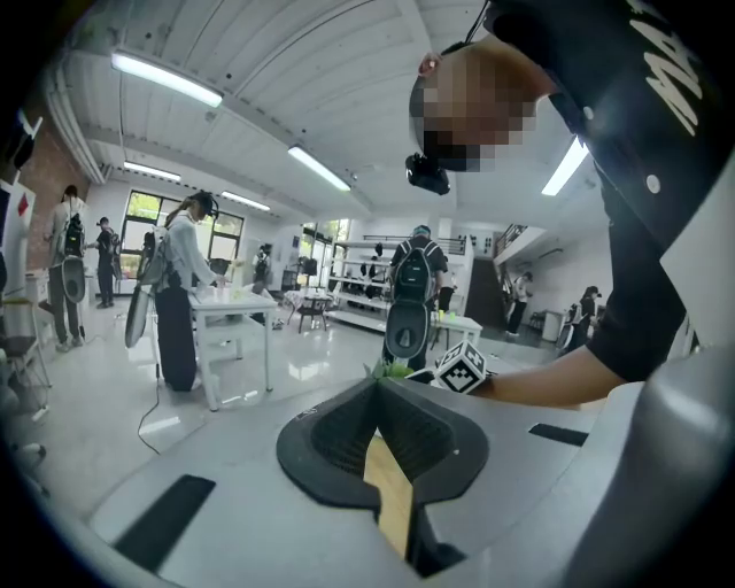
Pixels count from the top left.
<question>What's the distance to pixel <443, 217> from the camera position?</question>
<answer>Roughly 3.3 metres.</answer>
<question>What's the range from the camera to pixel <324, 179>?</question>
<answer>The depth is 2.9 metres.</answer>
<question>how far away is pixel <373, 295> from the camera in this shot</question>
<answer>3.7 metres, roughly.</answer>
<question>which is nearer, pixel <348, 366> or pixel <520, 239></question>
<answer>Pixel <348, 366> is closest.</answer>
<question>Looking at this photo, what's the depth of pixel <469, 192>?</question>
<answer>Around 2.6 metres.</answer>
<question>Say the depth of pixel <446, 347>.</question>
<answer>Somewhere near 3.0 metres.</answer>
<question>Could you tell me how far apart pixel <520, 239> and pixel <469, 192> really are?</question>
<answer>roughly 2.5 metres</answer>
